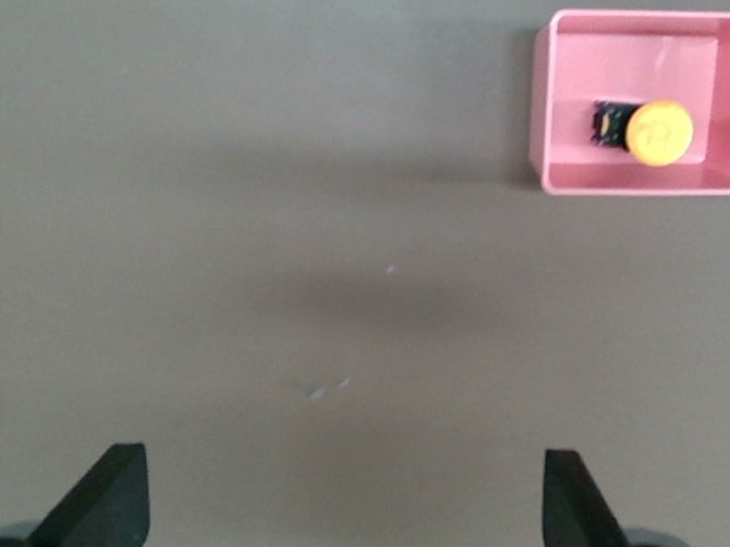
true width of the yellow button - 1.5 in.
